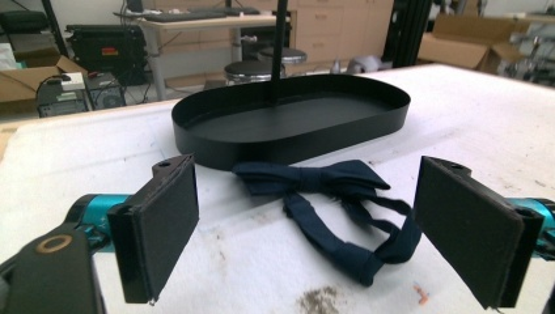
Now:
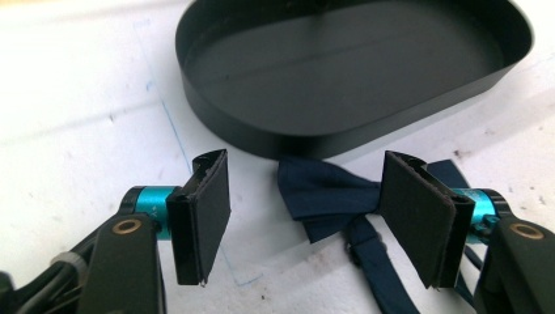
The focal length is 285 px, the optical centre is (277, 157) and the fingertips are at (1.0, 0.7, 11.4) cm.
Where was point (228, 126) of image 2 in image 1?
[201, 149]
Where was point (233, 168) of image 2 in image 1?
[205, 177]
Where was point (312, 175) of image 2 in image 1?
[257, 166]
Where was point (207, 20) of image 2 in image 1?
[195, 110]
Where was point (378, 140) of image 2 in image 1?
[311, 159]
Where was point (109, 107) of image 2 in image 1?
[123, 154]
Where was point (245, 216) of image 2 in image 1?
[210, 198]
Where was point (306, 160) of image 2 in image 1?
[255, 161]
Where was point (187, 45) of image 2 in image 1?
[182, 120]
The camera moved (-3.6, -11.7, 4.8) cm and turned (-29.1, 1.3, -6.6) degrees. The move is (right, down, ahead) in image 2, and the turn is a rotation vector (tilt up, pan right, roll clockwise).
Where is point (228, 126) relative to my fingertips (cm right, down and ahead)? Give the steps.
In image 1: (201, 149)
Lens distortion: small
Corrected for the turn = (201, 149) rotated by (29.1, -1.3, 6.6) degrees = (191, -24)
Parallax in y = -24 - 126 = -150 px
Pixels from centre = -24 - 157 = -181 px
Depth = (focal length · move down - pixels from centre · move ahead) / parallax = (285 · (-11.7) - (-181) · 4.8) / (-150) = (-3334.5 - (-868.8)) / (-150) = -2465.7 / (-150) = 16.4 cm
Right of the camera = (x - centre x) · depth / focal length = (228 - 277) · 16.4 / 285 = -2.8 cm
Down from the camera = (y - centre y) · depth / focal length = (126 - 157) · 16.4 / 285 = -1.8 cm
From the fingertips = (right, down, depth) - fingertips = (-2.8, -1.8, 16.4) - (1.0, 0.7, 11.4) = (-3.8, -2.5, 5.0) cm
Between the fingers? no
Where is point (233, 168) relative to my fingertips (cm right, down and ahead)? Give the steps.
In image 1: (205, 177)
Lens distortion: small
Corrected for the turn = (205, 177) rotated by (29.1, -1.3, 6.6) degrees = (197, 13)
Parallax in y = 13 - 168 = -155 px
Pixels from centre = 13 - 157 = -144 px
Depth = (focal length · move down - pixels from centre · move ahead) / parallax = (285 · (-11.7) - (-144) · 4.8) / (-155) = (-3334.5 - (-691.2)) / (-155) = -2643.3 / (-155) = 17.1 cm
Right of the camera = (x - centre x) · depth / focal length = (233 - 277) · 17.1 / 285 = -2.6 cm
Down from the camera = (y - centre y) · depth / focal length = (168 - 157) · 17.1 / 285 = 0.7 cm
From the fingertips = (right, down, depth) - fingertips = (-2.6, 0.7, 17.1) - (1.0, 0.7, 11.4) = (-3.6, 0.0, 5.7) cm
Between the fingers? no
